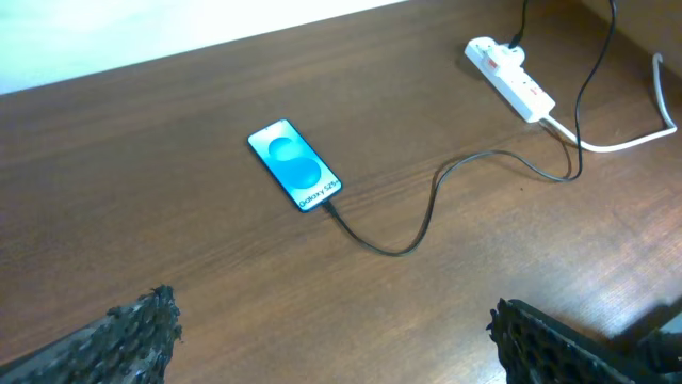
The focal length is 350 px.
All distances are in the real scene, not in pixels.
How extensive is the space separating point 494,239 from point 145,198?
1.661ft

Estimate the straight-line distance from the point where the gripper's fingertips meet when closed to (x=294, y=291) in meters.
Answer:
0.36

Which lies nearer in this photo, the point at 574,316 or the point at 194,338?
the point at 194,338

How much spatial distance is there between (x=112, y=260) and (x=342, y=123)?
1.269 ft

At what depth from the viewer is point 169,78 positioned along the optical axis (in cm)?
59.1

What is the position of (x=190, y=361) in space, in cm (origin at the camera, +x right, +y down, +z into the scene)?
(-17.3, 19.2, 39.3)

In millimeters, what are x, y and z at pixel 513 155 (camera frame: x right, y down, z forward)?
(294, -65, 592)

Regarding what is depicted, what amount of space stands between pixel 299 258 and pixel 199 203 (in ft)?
0.54

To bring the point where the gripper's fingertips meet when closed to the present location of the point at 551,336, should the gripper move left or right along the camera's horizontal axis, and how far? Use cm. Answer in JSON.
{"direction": "right", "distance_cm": 4.7}

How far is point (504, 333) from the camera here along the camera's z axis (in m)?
0.09

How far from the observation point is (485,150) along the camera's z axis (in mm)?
588

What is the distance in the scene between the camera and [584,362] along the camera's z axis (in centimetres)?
6.7

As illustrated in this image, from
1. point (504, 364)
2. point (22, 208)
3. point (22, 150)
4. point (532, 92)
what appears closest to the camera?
point (504, 364)

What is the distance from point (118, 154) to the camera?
511 mm

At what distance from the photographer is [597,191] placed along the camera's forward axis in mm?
576

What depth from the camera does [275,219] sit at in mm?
488

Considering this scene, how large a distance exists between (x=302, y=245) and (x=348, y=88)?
1.016 feet

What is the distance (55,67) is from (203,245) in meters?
0.39

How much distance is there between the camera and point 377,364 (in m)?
0.41

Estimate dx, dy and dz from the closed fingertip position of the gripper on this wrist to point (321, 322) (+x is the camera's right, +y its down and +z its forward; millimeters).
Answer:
(-24, 127, 333)

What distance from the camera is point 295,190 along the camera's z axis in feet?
1.66

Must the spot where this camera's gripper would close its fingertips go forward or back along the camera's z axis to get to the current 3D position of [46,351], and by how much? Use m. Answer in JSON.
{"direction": "back", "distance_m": 0.034}

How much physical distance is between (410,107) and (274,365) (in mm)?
463

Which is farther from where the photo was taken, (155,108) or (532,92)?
(532,92)

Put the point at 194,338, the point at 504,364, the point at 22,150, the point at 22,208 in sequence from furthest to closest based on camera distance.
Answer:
the point at 22,150 > the point at 22,208 > the point at 194,338 > the point at 504,364

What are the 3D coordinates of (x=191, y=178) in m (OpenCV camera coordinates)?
(-0.220, -0.021, 0.505)
